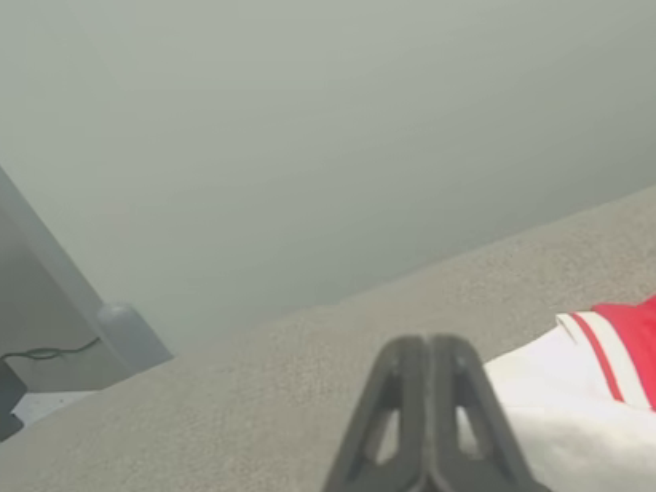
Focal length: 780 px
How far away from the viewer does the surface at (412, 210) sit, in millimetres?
722 millimetres
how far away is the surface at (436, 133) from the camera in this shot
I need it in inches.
26.7 inches
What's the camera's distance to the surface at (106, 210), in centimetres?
72.7 centimetres
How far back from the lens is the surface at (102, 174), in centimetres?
70.8 centimetres
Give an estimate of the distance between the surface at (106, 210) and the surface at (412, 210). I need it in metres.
0.271 metres
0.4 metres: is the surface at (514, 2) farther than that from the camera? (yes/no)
Yes
